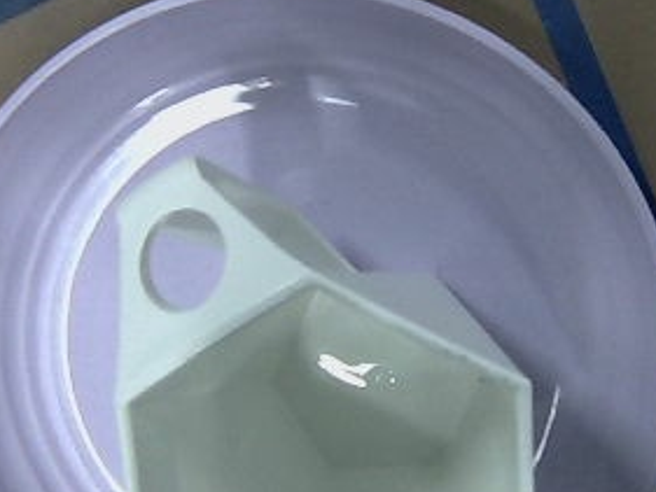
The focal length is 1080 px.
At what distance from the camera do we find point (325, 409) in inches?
11.90

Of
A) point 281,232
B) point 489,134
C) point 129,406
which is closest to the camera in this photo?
point 129,406

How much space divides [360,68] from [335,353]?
0.255ft

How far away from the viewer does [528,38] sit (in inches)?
11.32

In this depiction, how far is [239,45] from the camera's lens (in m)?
0.28

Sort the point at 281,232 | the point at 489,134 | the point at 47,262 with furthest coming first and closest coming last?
the point at 47,262 > the point at 489,134 > the point at 281,232

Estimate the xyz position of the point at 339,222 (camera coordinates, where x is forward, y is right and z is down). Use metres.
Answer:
(0.296, 0.003, -0.006)

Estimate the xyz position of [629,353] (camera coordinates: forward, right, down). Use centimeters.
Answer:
(27.9, 8.0, 2.8)

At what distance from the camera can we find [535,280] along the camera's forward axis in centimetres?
28.9

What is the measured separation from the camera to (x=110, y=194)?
0.990 ft

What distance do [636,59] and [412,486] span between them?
0.426 feet

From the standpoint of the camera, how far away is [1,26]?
0.31m

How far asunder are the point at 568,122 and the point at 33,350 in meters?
0.16

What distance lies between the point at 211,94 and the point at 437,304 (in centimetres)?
8.1

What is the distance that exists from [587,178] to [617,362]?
2.01 inches

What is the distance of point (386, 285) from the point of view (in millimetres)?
292

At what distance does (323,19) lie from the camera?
0.28 m

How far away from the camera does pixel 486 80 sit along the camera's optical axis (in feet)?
0.90

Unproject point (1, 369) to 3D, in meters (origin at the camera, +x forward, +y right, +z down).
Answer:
(0.307, -0.088, 0.034)

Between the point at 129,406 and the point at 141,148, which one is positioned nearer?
the point at 129,406

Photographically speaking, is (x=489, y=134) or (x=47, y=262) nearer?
(x=489, y=134)

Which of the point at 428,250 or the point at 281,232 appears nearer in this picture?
the point at 281,232

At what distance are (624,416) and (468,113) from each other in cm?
9.1
